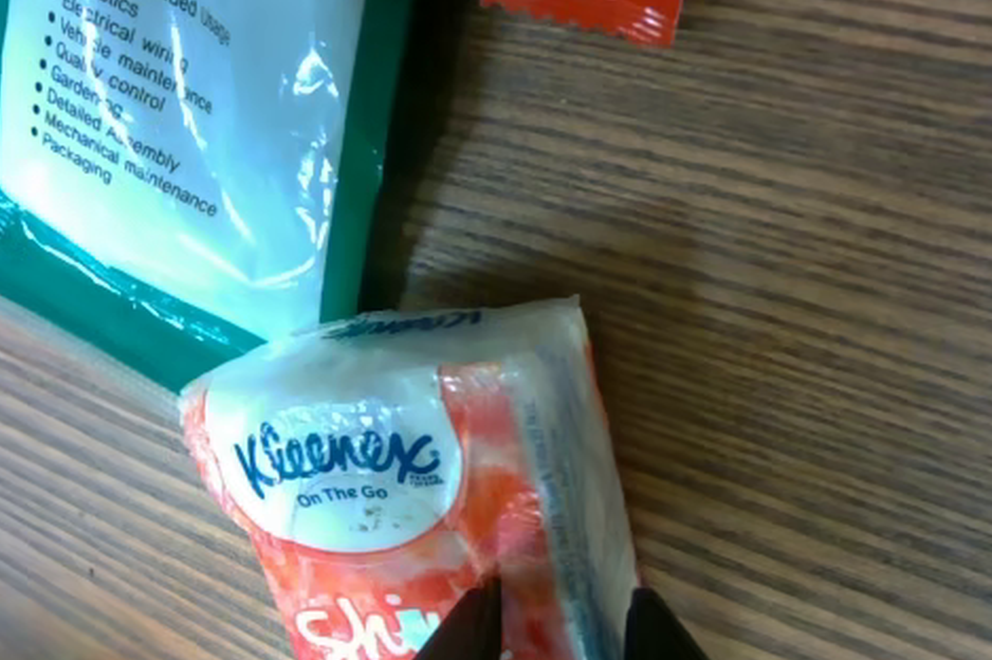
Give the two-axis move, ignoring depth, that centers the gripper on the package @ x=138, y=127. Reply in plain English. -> Jog 6.1cm to the left and 6.2cm up.
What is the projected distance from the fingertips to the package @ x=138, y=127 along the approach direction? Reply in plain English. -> The package @ x=138, y=127: 3.1cm.
